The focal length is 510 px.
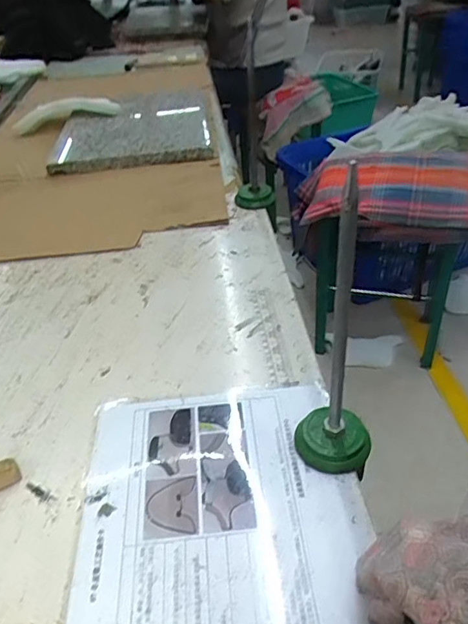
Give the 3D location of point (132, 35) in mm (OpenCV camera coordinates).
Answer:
(-336, -915, 1714)

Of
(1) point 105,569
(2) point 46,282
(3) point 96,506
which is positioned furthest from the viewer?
(2) point 46,282

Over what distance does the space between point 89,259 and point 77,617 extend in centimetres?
45.2

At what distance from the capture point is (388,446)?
1.19 m

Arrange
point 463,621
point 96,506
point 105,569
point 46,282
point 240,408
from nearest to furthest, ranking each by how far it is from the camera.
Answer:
point 463,621, point 105,569, point 96,506, point 240,408, point 46,282

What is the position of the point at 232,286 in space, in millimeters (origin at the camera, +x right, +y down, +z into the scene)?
(-1, -30, 607)

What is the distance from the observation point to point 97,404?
471 millimetres

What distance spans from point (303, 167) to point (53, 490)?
5.038 ft

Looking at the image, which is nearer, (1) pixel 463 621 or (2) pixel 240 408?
(1) pixel 463 621

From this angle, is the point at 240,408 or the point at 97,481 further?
the point at 240,408

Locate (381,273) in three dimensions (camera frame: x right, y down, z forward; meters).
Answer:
(0.462, -0.119, 1.587)

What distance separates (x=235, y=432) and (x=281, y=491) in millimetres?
68

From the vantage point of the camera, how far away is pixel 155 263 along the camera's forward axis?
0.66 m

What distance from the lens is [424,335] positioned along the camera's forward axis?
1.51 metres

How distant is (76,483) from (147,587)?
109mm

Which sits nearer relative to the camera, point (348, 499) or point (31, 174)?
point (348, 499)

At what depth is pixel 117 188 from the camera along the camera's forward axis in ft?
2.82

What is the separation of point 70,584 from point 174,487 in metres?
0.10

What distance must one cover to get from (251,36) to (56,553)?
6.213 feet

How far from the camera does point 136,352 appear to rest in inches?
20.79

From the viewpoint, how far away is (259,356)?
513 mm

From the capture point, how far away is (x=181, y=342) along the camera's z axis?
1.763 ft

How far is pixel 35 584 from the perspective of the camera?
0.35 meters
